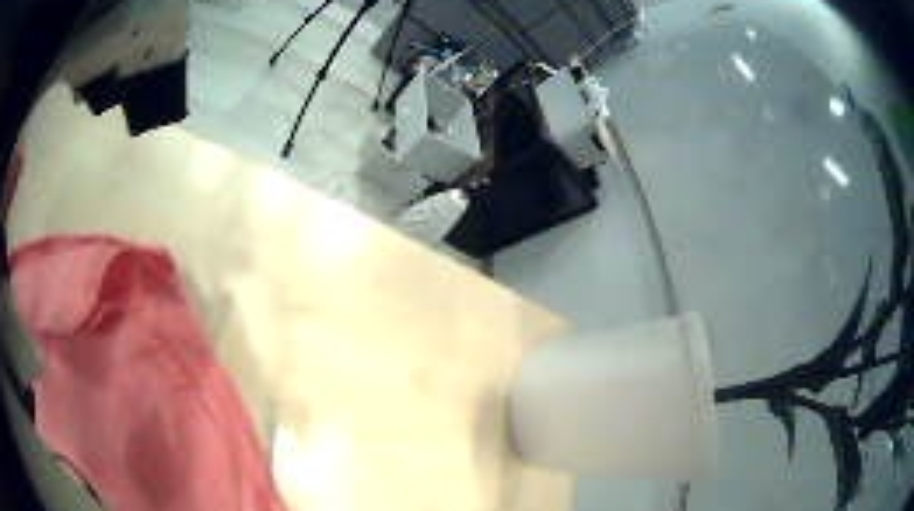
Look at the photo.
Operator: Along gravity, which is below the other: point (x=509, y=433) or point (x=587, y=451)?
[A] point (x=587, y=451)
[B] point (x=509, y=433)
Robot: [B] point (x=509, y=433)
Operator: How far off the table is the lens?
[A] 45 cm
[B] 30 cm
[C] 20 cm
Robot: [C] 20 cm
